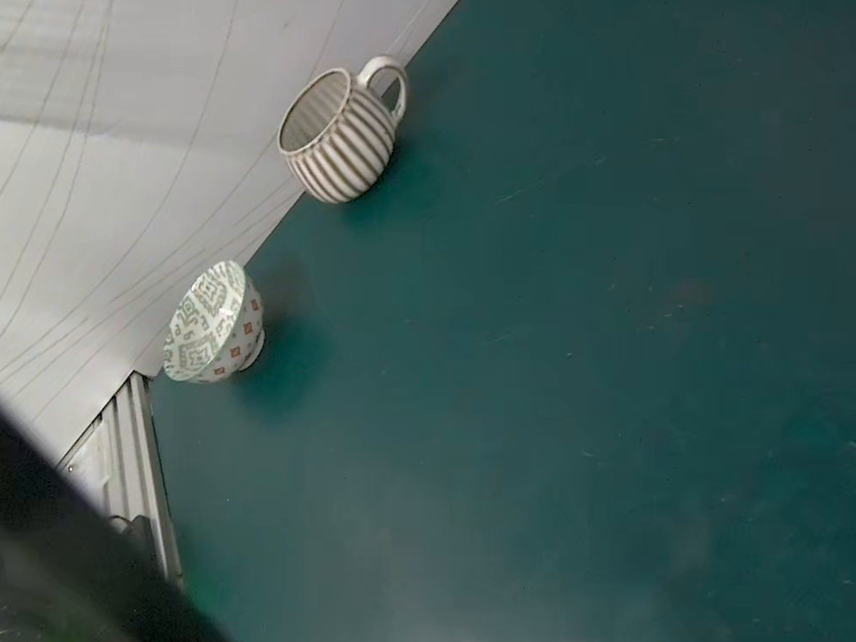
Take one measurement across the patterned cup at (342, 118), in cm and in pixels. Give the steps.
True span ≈ 10.9 cm
Edges: (303, 89), (390, 154)
Apparent span = √((390 − 303)² + (154 − 89)²) = 109 px
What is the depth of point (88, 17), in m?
0.526
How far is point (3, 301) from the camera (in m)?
0.635
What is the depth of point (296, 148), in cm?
58.0
